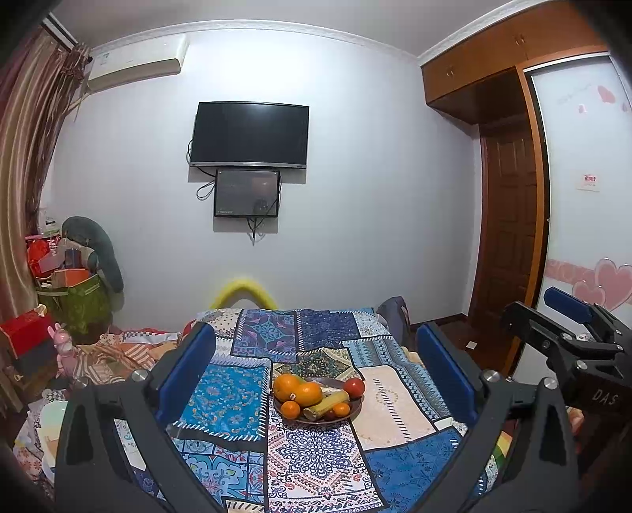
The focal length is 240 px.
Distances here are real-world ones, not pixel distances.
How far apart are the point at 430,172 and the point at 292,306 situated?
1.52 m

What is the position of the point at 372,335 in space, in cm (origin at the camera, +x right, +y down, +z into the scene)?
(18.7, 27.3, 77.5)

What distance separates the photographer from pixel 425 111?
5.547 feet

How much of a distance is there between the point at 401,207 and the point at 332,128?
2.557ft

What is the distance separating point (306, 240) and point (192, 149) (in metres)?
0.94

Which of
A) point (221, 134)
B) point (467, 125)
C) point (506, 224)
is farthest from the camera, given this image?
point (467, 125)

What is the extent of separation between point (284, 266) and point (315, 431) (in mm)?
1242

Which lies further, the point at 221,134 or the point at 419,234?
the point at 419,234

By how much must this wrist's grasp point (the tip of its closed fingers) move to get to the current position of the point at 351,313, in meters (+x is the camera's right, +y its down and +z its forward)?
(0.129, 0.185, 0.752)

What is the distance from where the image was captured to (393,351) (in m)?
0.70

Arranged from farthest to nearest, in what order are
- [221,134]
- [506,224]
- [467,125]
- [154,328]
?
[467,125] > [506,224] > [154,328] > [221,134]

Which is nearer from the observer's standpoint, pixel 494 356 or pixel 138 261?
pixel 138 261

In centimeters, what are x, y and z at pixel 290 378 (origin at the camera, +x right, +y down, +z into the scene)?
(-5.8, 26.6, 47.2)

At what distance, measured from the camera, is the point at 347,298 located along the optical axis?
1.74 meters

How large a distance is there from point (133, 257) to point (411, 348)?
205.9 centimetres

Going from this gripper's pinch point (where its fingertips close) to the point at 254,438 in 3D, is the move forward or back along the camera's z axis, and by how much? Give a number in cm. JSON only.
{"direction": "forward", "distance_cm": 21.6}

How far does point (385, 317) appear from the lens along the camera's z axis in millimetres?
1649

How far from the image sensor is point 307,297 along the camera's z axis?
1653mm

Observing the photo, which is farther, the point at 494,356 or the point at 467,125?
the point at 467,125

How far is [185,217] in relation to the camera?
135.3 centimetres

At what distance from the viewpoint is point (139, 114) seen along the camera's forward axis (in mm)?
1123

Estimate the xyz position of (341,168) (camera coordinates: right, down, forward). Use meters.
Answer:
(0.167, -0.588, 1.574)

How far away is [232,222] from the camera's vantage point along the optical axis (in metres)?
1.45

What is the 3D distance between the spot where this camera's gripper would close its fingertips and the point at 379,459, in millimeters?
383

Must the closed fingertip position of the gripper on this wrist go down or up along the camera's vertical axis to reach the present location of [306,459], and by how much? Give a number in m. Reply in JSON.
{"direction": "down", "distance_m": 0.319}

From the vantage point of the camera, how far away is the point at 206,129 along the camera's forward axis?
123.3cm

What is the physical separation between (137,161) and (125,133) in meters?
0.26
